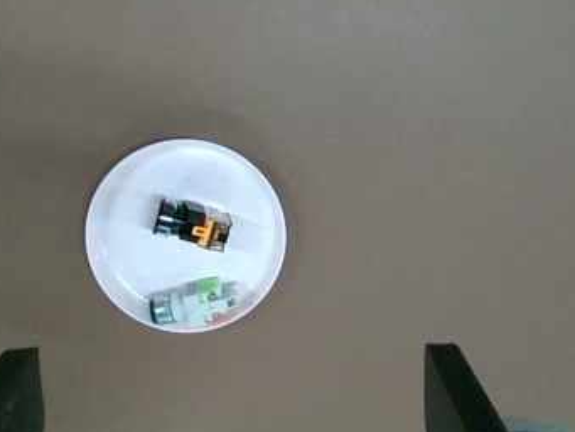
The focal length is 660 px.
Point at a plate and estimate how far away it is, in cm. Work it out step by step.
Location: (134, 262)
Edge pixels: (86, 236), (285, 236)
Apparent size = 285 - 86 = 199 px
Real size: about 18.4 cm
Distance = focal length * real size / apparent size = 660 * 18.4 / 199 = 61.0 cm
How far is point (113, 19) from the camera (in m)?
0.59
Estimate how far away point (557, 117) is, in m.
0.62
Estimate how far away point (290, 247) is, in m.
0.62
